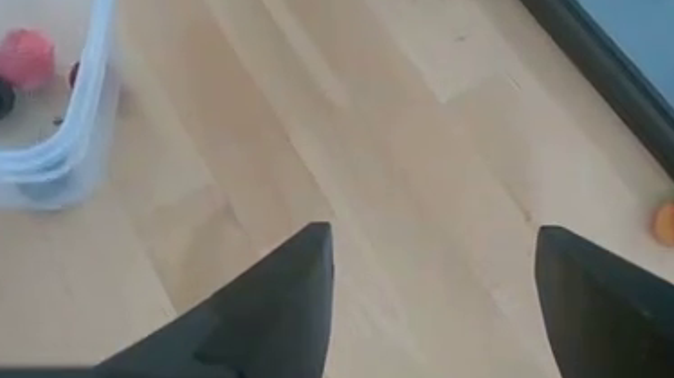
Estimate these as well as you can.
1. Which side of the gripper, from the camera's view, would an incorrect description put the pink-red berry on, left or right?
Right
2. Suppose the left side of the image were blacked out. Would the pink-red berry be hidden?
Yes
